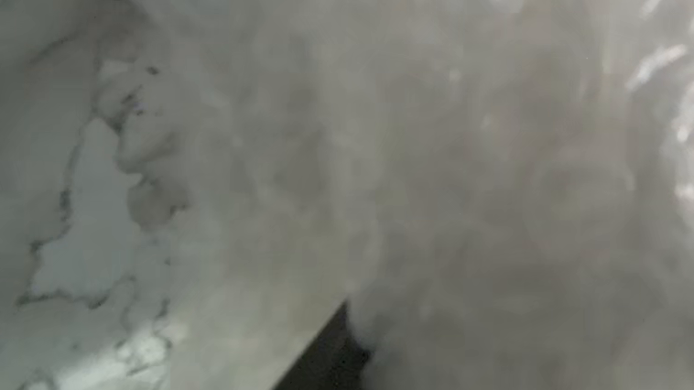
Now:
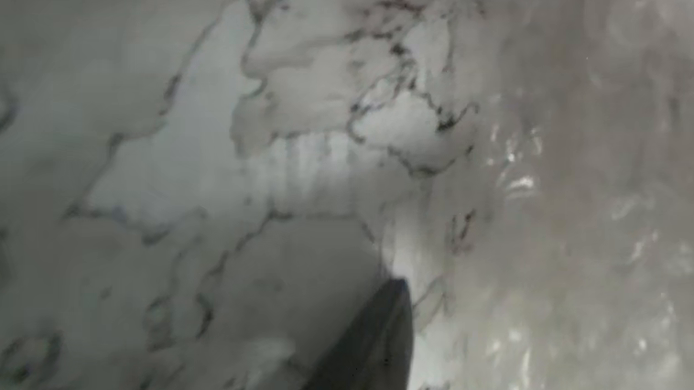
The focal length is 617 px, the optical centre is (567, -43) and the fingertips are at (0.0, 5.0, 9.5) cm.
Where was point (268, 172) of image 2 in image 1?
[177, 237]
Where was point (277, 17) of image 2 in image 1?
[135, 122]
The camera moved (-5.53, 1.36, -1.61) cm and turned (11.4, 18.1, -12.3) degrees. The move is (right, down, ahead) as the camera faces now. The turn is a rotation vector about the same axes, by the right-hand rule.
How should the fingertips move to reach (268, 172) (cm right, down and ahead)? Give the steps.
In image 1: (177, 237)
Lens distortion: small
Without the rotation = (177, 237) rotated by (-11.4, -18.1, 12.3) degrees = (-379, 379)
Disparity in x = -379 - 268 = -647 px
Pixels from centre = -379 - 567 = -946 px
Depth = (focal length * move right - pixels from centre * move ahead) / disparity = (617 * (-5.53) - (-946) * (-1.61)) / (-647) = (-3412.01 - 1523.06) / (-647) = -4935.07 / (-647) = 7.6 cm
Right of the camera ~ -3.7 cm
Down from the camera ~ 2.5 cm
Offset = (right, down, depth) - fingertips = (-3.7, 2.5, 7.6) - (0.0, 5.0, 9.5) = (-3.7, -2.5, -1.9) cm
Between the fingers? no
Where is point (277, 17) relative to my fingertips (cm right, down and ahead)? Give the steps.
In image 1: (135, 122)
Lens distortion: small
Without the rotation = (135, 122) rotated by (-11.4, -18.1, 12.3) degrees = (-375, 185)
Disparity in x = -375 - 277 = -652 px
Pixels from centre = -375 - 567 = -942 px
Depth = (focal length * move right - pixels from centre * move ahead) / disparity = (617 * (-5.53) - (-942) * (-1.61)) / (-652) = (-3412.01 - 1516.62) / (-652) = -4928.63 / (-652) = 7.6 cm
Right of the camera = (x - centre x) * depth / focal length = (277 - 567) * 7.6 / 617 = -3.6 cm
Down from the camera = (y - centre y) * depth / focal length = (17 - (-43)) * 7.6 / 617 = 0.7 cm
Offset = (right, down, depth) - fingertips = (-3.6, 0.7, 7.6) - (0.0, 5.0, 9.5) = (-3.6, -4.3, -1.9) cm
Between the fingers? no
